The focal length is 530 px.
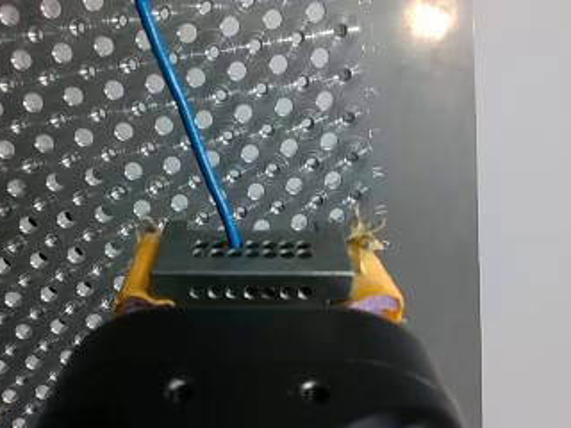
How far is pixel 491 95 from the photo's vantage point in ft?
0.915

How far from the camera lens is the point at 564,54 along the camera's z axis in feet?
0.908

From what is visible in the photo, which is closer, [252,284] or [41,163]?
[252,284]

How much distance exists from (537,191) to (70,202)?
247 mm

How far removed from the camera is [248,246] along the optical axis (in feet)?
0.397

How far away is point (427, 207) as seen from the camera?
284 millimetres

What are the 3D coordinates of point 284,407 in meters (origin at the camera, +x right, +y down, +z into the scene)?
(0.000, 0.025, 0.070)

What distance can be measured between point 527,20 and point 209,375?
0.857 feet

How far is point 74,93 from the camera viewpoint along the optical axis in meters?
0.254

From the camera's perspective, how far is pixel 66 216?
0.274 metres

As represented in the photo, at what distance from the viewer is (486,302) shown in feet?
1.032

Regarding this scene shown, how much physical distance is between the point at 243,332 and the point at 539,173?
259mm

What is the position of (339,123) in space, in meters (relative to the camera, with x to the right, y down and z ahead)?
(0.027, -0.045, 0.268)

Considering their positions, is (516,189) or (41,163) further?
(516,189)

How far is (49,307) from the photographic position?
28.6cm

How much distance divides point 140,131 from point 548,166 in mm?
214

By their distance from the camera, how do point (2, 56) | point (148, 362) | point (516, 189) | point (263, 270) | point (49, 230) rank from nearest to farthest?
point (148, 362) → point (263, 270) → point (2, 56) → point (49, 230) → point (516, 189)

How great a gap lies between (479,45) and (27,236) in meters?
0.249

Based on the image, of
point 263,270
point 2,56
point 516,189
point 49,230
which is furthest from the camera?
point 516,189

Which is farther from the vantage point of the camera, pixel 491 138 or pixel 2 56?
pixel 491 138

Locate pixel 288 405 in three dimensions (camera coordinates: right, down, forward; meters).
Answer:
(0.000, 0.025, 0.070)

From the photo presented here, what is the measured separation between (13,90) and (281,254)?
199 millimetres

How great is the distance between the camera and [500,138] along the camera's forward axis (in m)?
0.286
